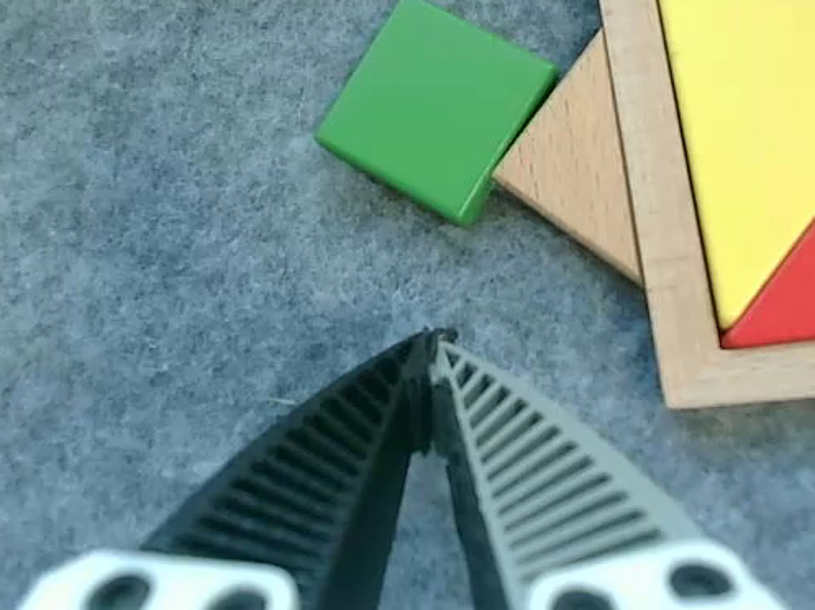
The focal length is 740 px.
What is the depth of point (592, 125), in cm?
13.8
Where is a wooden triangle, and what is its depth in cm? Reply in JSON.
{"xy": [581, 171], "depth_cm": 13.7}
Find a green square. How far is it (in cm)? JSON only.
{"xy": [438, 109], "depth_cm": 14.5}
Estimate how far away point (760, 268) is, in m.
0.124
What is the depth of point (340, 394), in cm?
11.2
